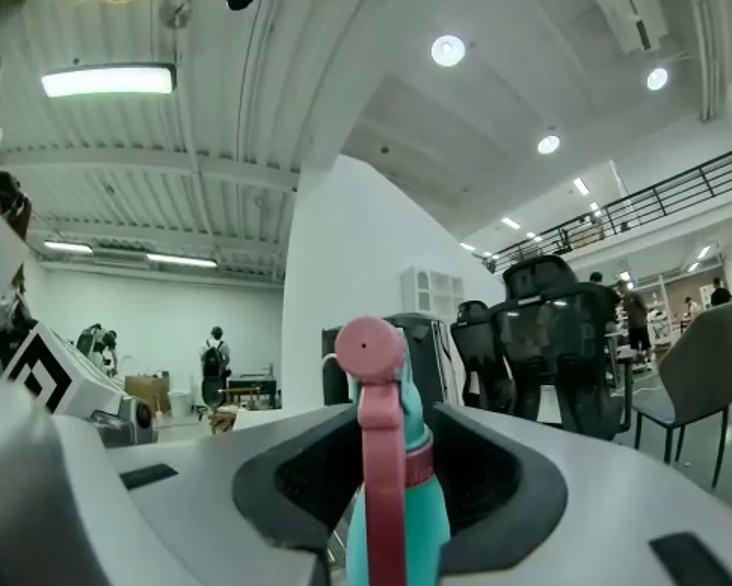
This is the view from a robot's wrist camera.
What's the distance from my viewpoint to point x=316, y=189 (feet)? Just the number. 5.8
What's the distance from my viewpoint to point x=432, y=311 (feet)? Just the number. 9.0
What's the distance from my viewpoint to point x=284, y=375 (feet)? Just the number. 4.6
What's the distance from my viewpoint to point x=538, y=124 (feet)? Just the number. 11.7
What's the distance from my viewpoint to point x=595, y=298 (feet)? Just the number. 1.7
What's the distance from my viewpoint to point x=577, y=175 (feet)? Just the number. 12.3
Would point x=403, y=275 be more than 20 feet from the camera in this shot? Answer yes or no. no
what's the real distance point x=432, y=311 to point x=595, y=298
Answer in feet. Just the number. 7.3
